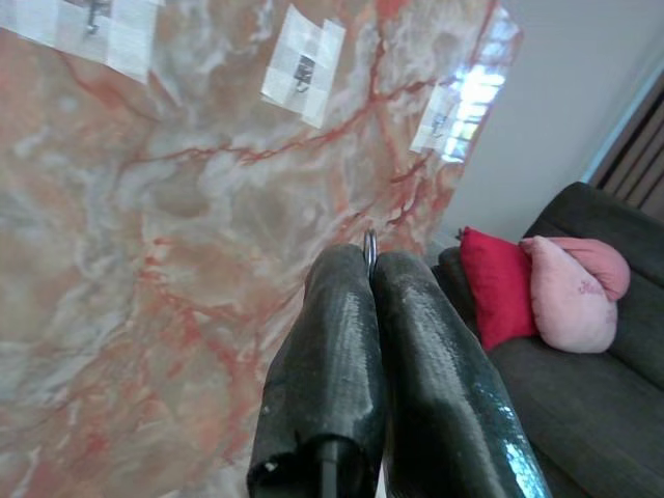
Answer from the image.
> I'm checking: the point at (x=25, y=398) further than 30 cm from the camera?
yes
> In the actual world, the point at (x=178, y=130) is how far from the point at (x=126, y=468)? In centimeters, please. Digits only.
45.6
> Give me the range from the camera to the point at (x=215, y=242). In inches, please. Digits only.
18.8
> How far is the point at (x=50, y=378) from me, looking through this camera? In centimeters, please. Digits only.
41.6
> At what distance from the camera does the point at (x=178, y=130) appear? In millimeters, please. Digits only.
388
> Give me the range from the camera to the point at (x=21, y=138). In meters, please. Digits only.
0.309
